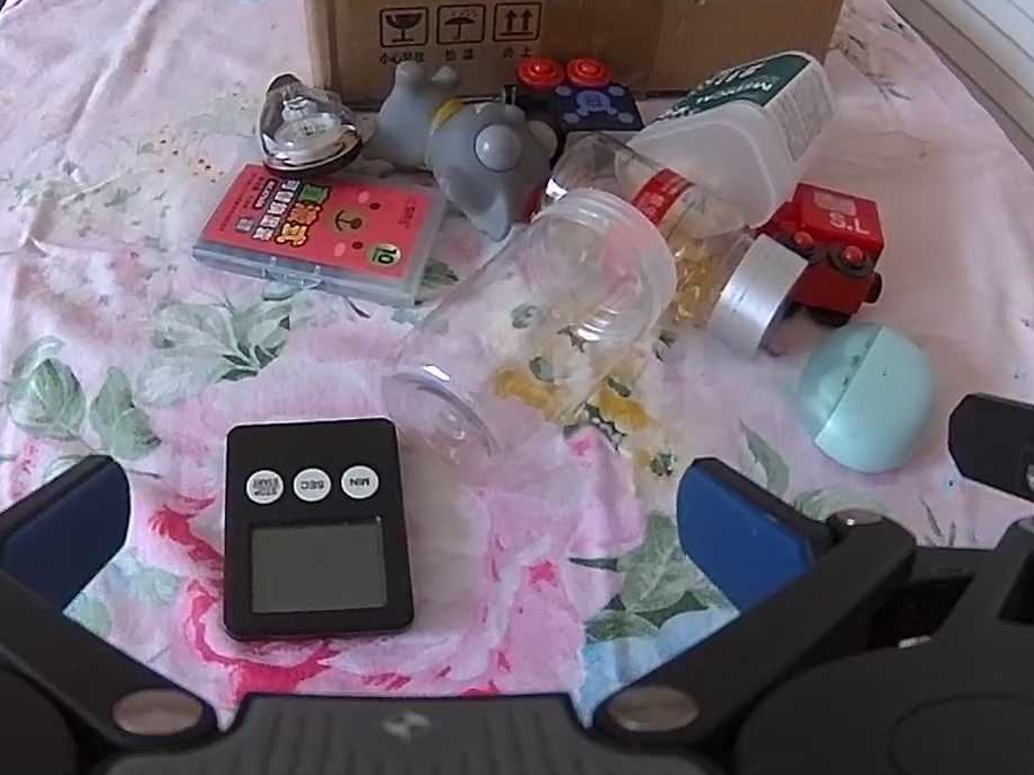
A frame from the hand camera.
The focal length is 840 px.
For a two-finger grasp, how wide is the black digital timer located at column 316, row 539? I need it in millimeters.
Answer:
52 millimeters
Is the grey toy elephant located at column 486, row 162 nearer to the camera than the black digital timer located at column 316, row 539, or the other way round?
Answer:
the black digital timer
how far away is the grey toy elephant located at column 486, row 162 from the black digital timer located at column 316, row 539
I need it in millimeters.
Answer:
143 millimeters
